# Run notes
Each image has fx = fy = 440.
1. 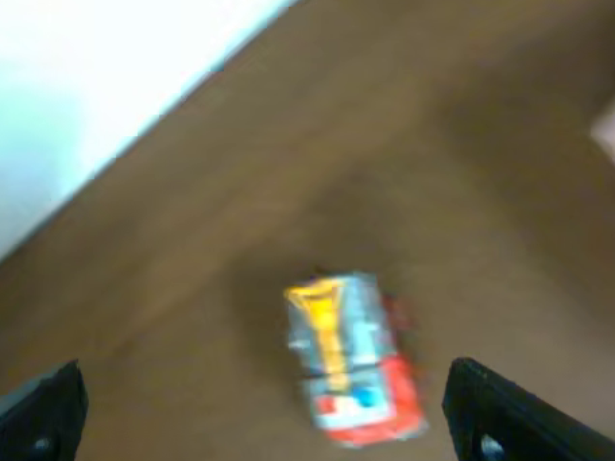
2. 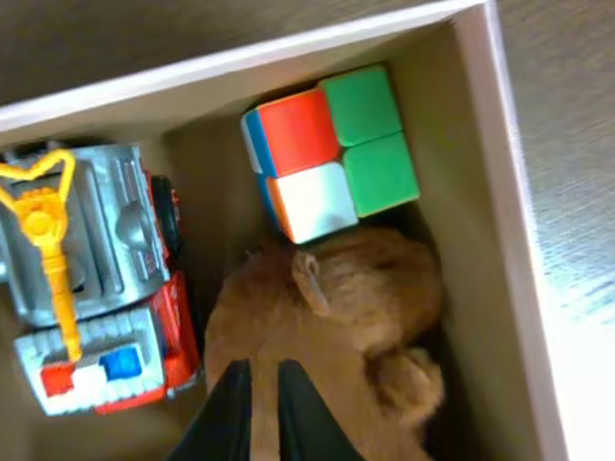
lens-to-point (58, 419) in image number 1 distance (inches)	3.1
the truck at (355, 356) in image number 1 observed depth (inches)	9.5
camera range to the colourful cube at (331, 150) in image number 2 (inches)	6.0
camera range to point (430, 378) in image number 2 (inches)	5.9
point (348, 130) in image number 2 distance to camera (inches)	6.0
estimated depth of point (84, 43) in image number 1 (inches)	11.3
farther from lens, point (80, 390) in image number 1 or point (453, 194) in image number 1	point (453, 194) in image number 1
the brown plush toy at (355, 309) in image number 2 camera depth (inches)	5.8
